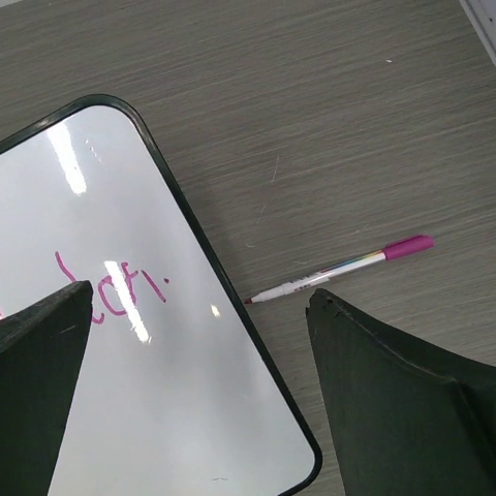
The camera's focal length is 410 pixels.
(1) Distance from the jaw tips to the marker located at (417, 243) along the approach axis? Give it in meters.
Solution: I'd say 0.144 meters.
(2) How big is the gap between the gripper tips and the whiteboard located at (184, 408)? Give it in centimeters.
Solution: 14.2 centimeters from the fingertips.
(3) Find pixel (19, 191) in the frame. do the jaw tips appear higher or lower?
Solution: In the frame, the jaw tips appear lower than pixel (19, 191).
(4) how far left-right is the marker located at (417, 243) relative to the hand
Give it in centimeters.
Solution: My estimate is 18.5 centimeters right.
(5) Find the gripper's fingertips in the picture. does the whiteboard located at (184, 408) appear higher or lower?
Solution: The whiteboard located at (184, 408) is lower in the picture.
